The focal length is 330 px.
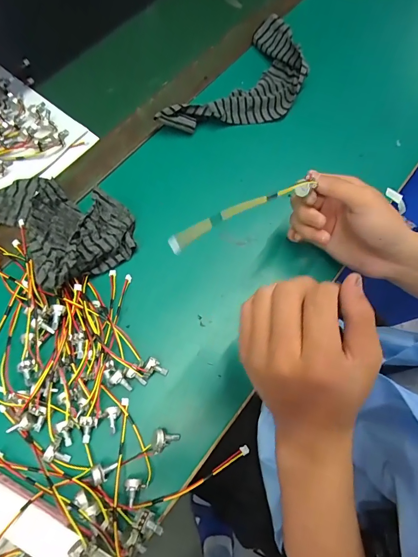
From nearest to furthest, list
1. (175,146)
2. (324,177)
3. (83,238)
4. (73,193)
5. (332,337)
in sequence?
(332,337)
(324,177)
(83,238)
(73,193)
(175,146)

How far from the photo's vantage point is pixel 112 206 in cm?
38.3

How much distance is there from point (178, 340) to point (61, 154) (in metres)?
0.304

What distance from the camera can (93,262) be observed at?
370 mm

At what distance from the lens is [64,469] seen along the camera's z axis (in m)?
0.314

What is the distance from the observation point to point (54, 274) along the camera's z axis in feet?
1.034

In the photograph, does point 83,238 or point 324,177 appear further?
point 83,238

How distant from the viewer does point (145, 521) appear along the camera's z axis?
29.4 centimetres

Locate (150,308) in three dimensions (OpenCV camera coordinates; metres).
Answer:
(-0.066, 0.033, 0.376)

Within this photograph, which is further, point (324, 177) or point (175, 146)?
point (175, 146)

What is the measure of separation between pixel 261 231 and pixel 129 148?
215 mm

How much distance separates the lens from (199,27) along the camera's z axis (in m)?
0.738

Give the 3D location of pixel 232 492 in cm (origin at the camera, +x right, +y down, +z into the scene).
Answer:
(3.4, 30.4, 47.6)

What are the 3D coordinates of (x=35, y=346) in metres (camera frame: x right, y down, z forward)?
(-0.176, 0.069, 0.339)

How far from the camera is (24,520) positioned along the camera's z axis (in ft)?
0.926

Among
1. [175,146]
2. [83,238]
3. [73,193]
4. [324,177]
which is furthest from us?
[175,146]

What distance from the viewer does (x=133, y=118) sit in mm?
460

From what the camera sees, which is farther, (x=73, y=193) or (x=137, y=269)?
(x=73, y=193)

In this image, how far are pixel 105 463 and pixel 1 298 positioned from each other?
209 mm

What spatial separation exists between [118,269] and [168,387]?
144mm

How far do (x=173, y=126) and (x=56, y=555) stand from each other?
46.8cm

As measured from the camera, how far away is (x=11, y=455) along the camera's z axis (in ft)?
1.046

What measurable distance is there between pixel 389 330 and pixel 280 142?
308 millimetres
